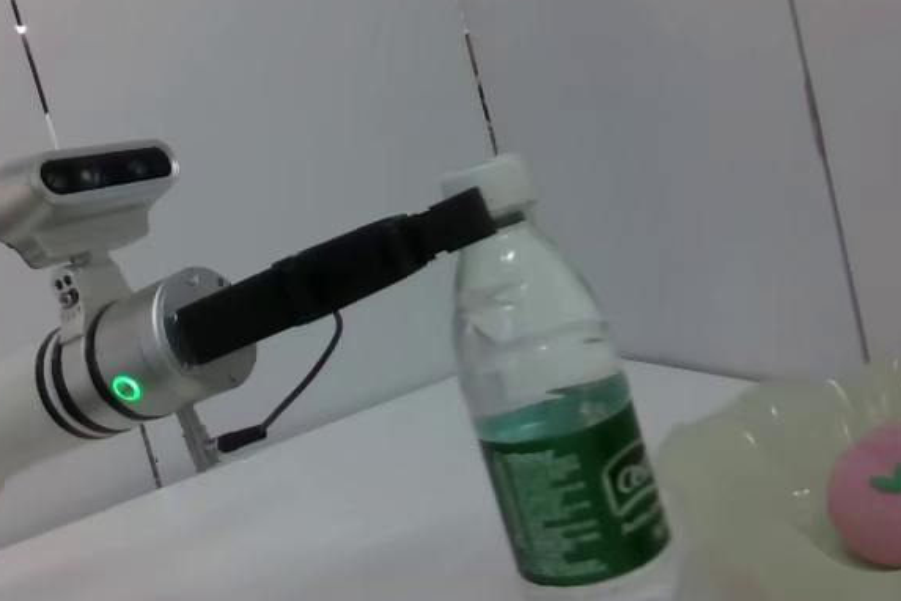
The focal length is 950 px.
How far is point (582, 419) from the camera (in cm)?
33.4
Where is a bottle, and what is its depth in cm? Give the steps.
Position in the image: (538, 362)
Edges: (472, 418), (621, 372)
Span in pixels = √((621 - 472)² + (418 - 372)²) = 156 px
Real span ≈ 5.7 cm
Depth = focal length × real span / span in pixels = 950 × 5.7 / 156 = 34.7 cm
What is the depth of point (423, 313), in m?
0.955
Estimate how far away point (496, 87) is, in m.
0.935
